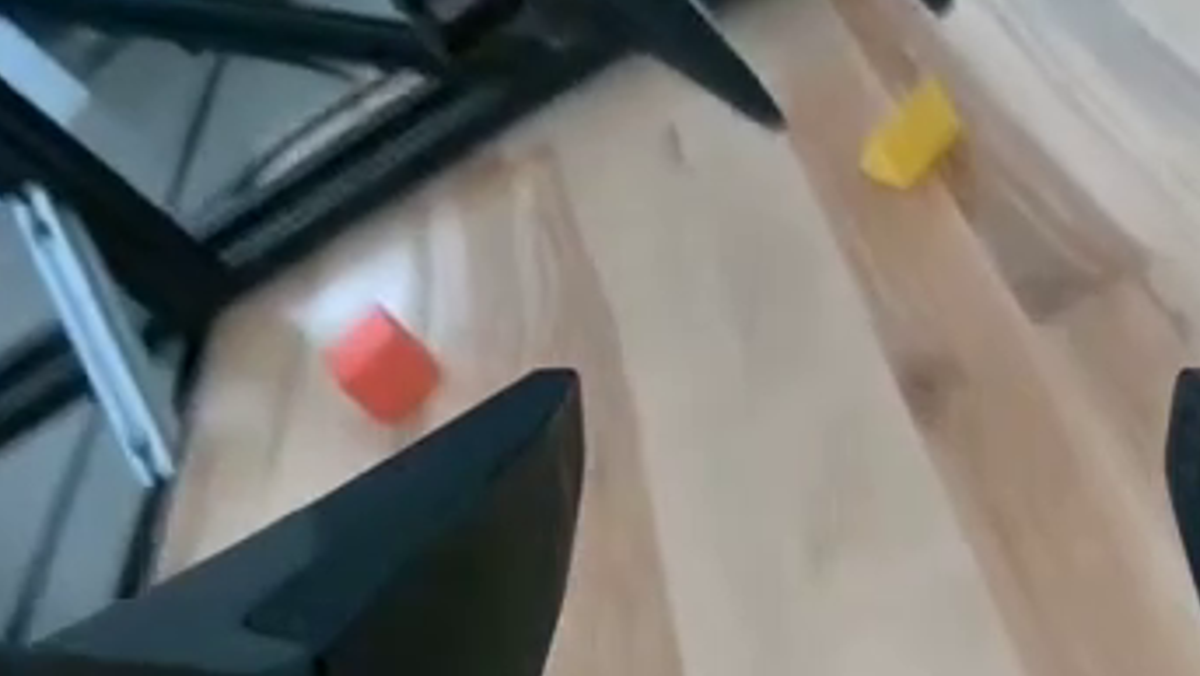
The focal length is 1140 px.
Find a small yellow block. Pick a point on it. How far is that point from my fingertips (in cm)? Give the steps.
Where the fingertips would meet: at (882, 421), depth ≈ 10.9 cm
Small yellow block: at (914, 134), depth ≈ 39.3 cm
Ahead = object depth − fingertip depth = 39.3 − 10.9 = 28.4 cm
Right of the fingertips ≈ 3.9 cm
Down from the fingertips ≈ -5.1 cm
Straight-line distance = √(ahead² + right² + down²) = √(28.4² + 3.9² + (-5.1)²) = 29.1 cm
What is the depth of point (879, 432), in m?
0.333
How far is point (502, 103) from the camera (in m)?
0.570
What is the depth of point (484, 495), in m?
0.078
